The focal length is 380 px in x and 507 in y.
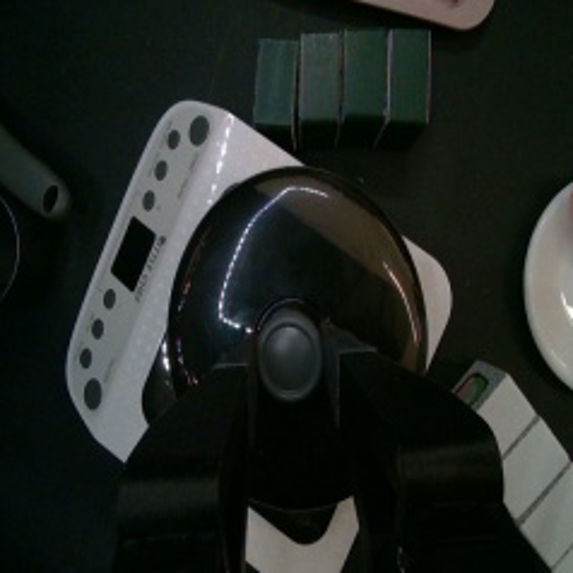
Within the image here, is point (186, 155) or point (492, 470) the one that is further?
point (186, 155)

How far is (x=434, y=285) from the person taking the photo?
8.34 inches

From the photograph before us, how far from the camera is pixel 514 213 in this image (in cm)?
23.4

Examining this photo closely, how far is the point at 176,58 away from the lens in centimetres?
25.5

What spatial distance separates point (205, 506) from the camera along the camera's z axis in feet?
0.226

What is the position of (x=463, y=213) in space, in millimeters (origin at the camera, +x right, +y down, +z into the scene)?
(111, -34, 236)

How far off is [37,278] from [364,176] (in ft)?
0.734

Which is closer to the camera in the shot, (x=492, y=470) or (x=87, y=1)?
(x=492, y=470)

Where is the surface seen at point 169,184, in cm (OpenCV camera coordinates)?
(-7.1, -4.7, 23.0)

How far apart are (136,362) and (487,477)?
0.653ft

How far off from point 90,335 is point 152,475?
0.624 feet

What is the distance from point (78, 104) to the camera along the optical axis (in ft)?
0.856

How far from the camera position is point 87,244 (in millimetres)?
259

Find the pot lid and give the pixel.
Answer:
(299, 280)

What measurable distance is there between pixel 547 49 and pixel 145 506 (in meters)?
0.286

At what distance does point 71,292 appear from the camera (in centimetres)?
26.0

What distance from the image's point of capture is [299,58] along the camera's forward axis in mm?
213
